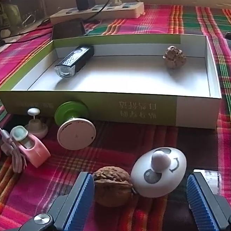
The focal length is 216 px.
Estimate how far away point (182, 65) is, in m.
0.26
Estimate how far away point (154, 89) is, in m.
0.24
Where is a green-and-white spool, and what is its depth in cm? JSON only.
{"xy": [73, 129], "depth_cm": 17.2}
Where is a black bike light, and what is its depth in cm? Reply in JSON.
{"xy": [73, 61], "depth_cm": 27.1}
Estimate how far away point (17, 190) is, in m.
0.16
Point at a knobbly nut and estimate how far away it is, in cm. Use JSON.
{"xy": [174, 57], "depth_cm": 25.2}
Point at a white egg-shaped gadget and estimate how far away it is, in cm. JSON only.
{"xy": [159, 173], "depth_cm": 14.0}
